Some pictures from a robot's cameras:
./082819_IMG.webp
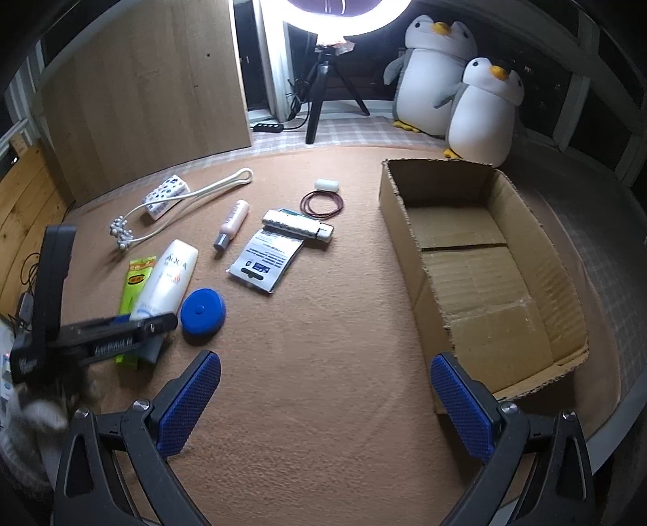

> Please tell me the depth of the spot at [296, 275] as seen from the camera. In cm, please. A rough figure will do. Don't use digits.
twenty-six centimetres
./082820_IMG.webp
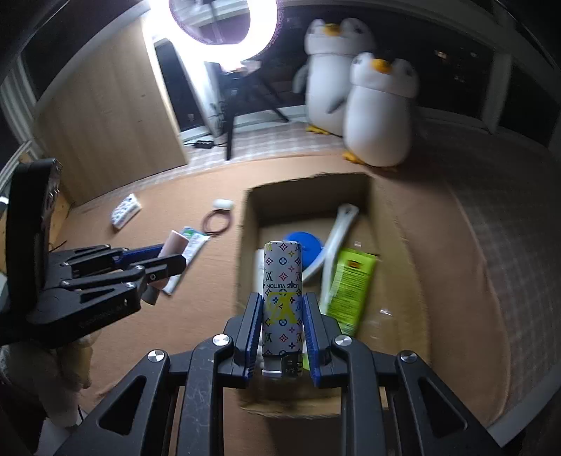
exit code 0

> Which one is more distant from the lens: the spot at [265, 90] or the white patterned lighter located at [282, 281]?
the spot at [265, 90]
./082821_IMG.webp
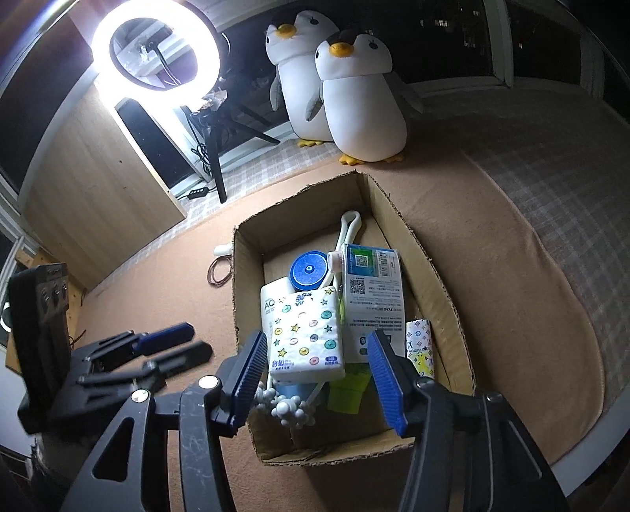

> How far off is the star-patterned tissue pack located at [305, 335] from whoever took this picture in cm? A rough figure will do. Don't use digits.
seventeen centimetres
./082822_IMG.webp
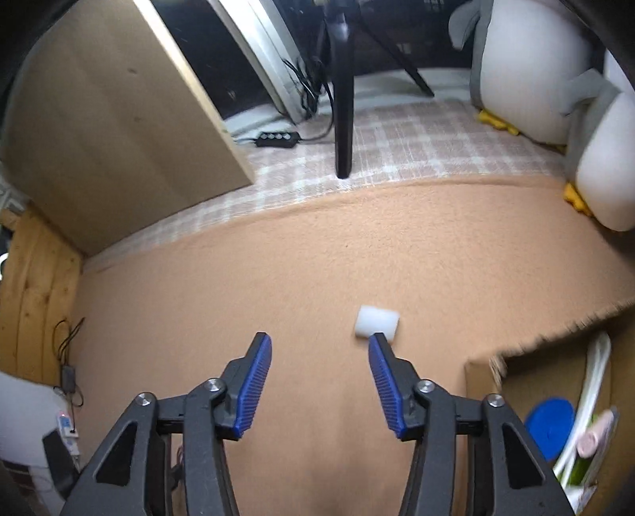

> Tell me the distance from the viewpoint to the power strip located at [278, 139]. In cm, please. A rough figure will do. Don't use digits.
twenty-eight centimetres
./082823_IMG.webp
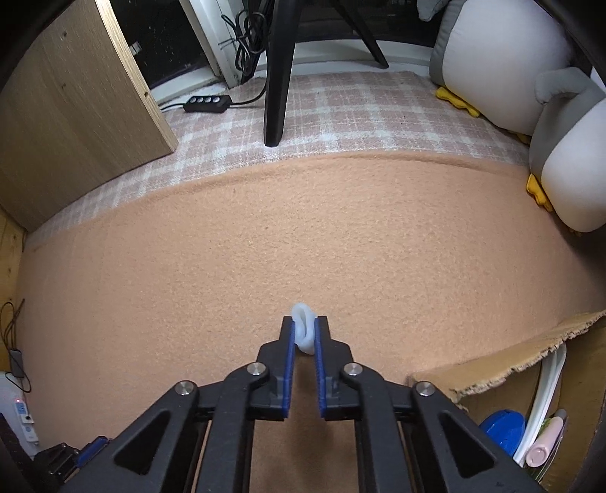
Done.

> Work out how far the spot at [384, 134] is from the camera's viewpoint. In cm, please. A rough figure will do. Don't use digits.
seventeen centimetres
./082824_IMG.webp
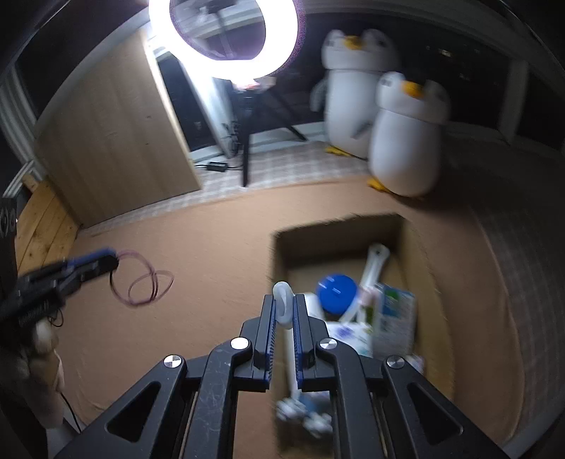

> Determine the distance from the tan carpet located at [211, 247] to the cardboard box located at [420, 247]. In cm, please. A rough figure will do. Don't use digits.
thirty-two centimetres
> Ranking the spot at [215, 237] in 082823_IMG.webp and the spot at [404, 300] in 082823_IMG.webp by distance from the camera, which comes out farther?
the spot at [215, 237] in 082823_IMG.webp
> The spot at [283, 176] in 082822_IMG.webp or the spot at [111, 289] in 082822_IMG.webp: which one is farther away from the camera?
the spot at [111, 289] in 082822_IMG.webp
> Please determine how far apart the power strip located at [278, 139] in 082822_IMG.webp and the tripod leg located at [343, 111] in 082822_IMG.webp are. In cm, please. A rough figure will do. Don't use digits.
twelve centimetres
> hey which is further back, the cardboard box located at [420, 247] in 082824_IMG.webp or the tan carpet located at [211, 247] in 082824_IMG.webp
the tan carpet
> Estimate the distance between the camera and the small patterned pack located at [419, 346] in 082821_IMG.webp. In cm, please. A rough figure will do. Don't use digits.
nineteen centimetres
